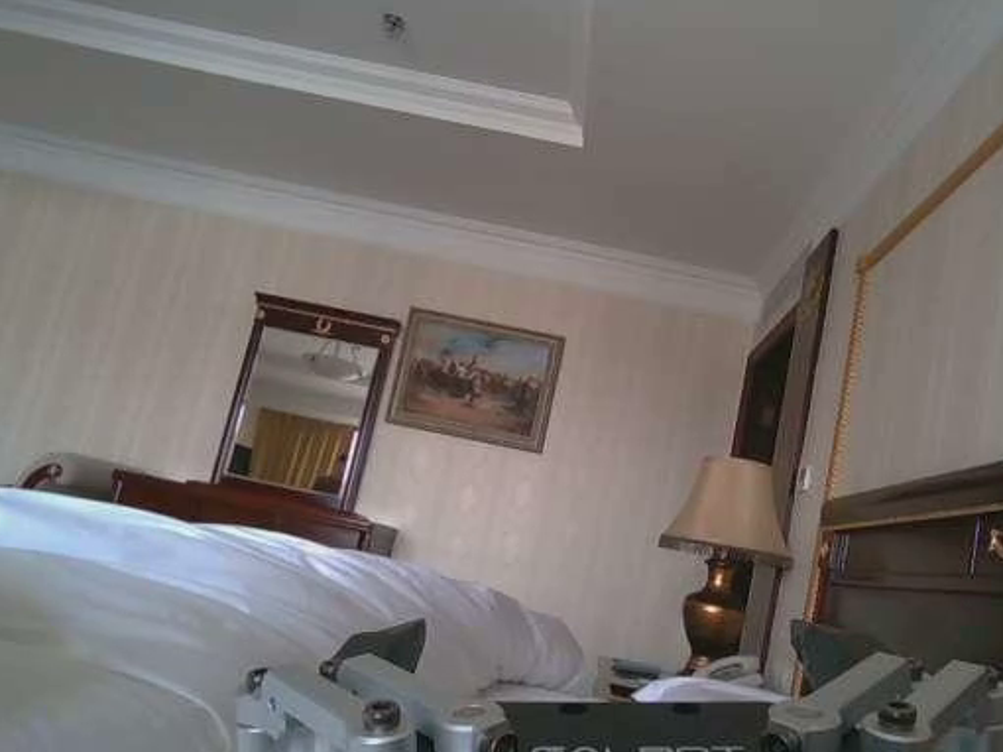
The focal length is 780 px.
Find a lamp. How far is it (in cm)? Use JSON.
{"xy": [728, 522], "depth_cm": 240.1}
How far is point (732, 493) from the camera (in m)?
2.438
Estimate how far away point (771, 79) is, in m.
2.420
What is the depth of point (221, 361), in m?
3.816
